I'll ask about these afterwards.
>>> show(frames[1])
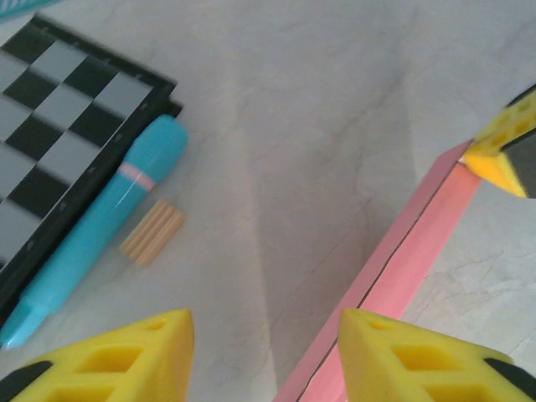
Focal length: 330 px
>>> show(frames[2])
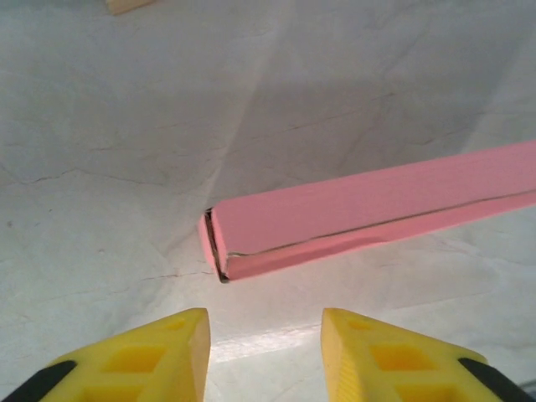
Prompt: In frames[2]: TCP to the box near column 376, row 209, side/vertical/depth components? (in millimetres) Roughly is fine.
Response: 46 to the right, 10 up, 51 forward

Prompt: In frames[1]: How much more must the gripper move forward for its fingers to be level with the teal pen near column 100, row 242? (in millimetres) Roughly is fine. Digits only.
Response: 178

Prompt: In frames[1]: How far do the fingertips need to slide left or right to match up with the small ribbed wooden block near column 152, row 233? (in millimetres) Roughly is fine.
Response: 103 to the left

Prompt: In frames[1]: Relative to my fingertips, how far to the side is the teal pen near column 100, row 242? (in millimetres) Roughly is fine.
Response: 145 to the left

